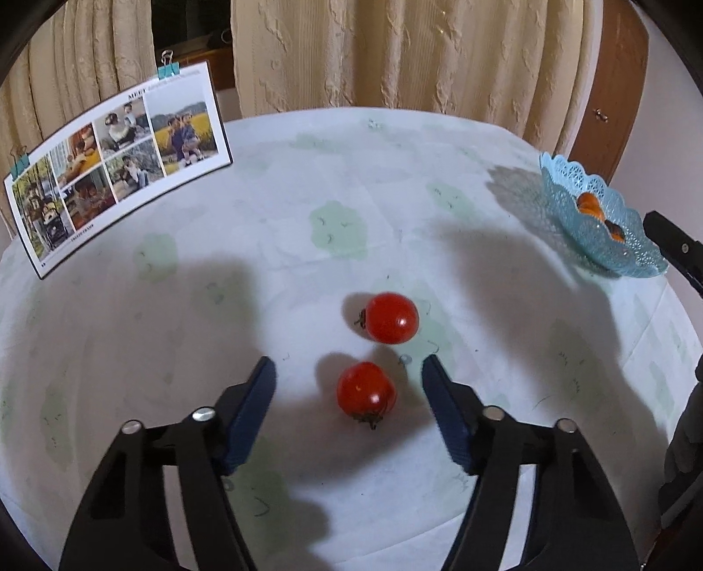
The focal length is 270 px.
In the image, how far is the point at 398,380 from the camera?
0.432ft

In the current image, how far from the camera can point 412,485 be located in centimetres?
9.8

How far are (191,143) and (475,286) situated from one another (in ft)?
1.041

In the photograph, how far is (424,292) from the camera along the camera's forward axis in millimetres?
168

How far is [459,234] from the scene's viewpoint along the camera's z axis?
207 mm

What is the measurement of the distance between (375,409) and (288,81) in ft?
2.114

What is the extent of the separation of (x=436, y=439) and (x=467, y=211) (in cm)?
20.1

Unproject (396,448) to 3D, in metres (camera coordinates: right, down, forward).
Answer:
(0.022, 0.074, 0.109)

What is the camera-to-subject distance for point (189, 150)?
0.237 metres

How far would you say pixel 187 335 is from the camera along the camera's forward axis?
140mm

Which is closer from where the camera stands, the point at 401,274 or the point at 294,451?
the point at 294,451

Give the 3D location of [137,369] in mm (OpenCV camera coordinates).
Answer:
(-127, 48, 121)

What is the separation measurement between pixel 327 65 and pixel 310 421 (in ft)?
1.947

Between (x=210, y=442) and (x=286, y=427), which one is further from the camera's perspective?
(x=286, y=427)

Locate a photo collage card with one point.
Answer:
(116, 163)

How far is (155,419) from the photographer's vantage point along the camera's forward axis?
0.347 ft

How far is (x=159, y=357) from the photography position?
0.129m

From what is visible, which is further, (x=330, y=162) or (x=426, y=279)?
(x=330, y=162)
